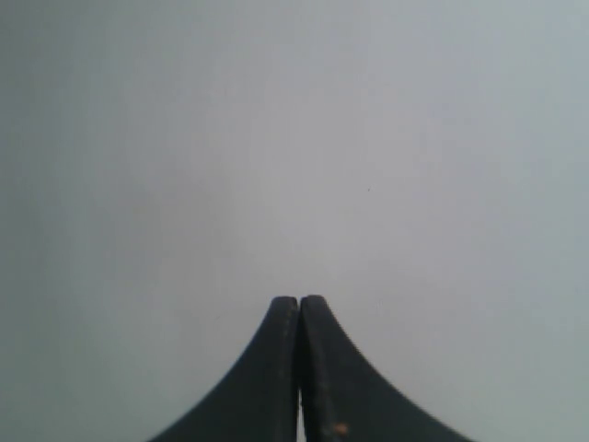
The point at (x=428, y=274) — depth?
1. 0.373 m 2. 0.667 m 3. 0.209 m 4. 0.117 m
2
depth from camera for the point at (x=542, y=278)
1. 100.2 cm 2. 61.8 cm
2
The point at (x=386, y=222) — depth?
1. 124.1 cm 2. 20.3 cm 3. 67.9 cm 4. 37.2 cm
3
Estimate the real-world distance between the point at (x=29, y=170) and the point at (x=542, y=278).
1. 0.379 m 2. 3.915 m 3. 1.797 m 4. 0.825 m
4
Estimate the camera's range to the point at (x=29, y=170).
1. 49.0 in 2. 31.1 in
2
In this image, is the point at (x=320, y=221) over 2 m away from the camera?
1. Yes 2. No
2
